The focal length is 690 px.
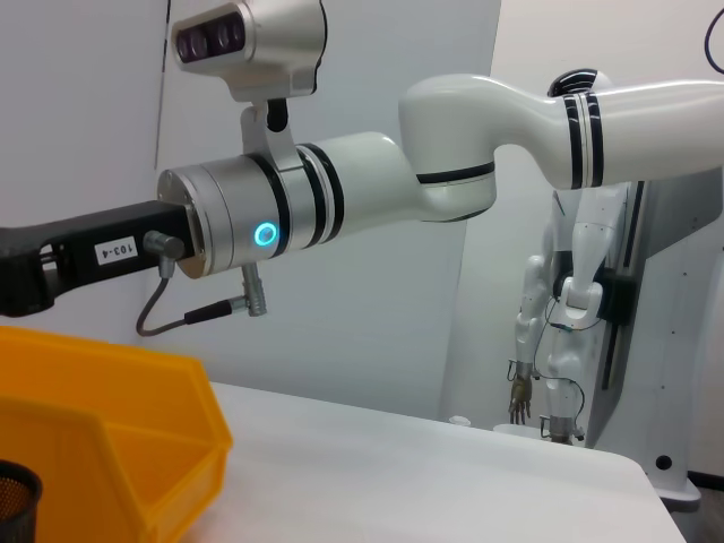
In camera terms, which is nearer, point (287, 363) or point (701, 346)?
point (287, 363)

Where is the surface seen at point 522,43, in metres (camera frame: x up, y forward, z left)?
(0.913, 2.742, -0.659)

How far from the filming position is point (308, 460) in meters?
0.66

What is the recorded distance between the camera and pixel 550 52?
2.73 meters

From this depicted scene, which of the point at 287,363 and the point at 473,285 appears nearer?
the point at 287,363

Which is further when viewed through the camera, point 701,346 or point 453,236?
point 701,346

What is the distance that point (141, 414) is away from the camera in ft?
1.74

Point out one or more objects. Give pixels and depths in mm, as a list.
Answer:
- yellow trash can (102, 431): 391 mm

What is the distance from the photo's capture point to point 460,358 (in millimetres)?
2851

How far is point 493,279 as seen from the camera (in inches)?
110.20

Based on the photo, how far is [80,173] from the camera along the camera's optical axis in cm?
70.9

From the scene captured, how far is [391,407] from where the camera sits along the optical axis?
0.90 metres

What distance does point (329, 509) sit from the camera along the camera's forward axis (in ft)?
1.87

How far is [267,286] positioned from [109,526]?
1.690ft

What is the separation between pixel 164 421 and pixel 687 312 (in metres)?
1.84

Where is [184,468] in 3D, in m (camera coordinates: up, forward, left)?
(-0.145, 0.516, 0.126)

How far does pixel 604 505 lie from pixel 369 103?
520 millimetres

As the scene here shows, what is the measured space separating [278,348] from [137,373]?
386mm
